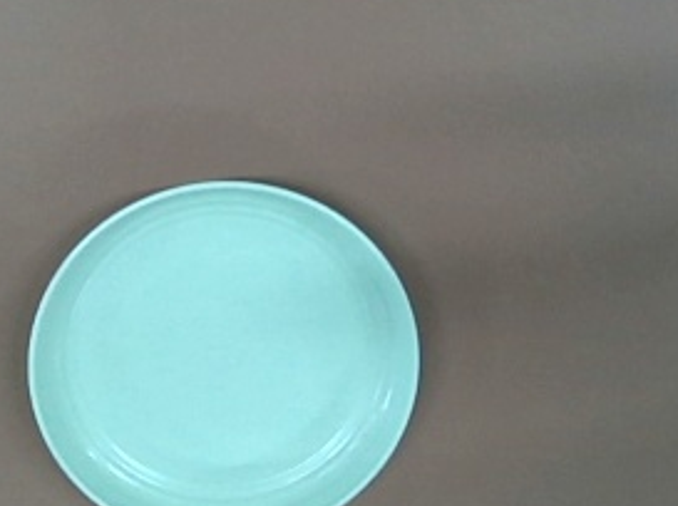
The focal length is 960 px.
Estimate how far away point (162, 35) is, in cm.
46.4
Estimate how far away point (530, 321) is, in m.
0.513
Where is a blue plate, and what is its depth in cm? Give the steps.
Position in the image: (224, 353)
Endpoints: (90, 497), (357, 230)
Size in pixels = √((357 - 90)² + (497 - 230)²) = 378 px
Actual size ≈ 19.7 cm
Depth = focal length · actual size / size in pixels = 960 · 19.7 / 378 = 50.0 cm
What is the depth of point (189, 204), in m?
0.477
